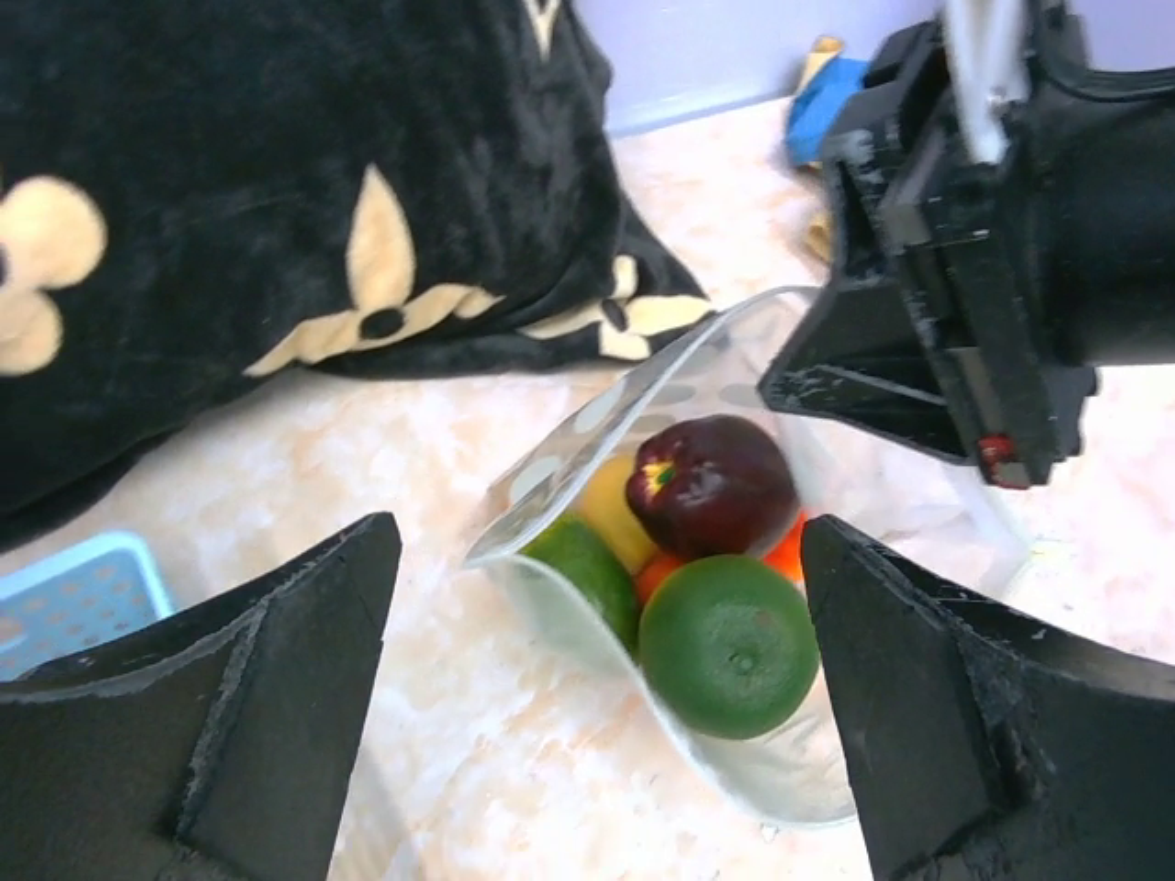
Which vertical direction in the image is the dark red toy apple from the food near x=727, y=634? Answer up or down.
up
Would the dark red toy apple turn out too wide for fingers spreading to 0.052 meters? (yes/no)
yes
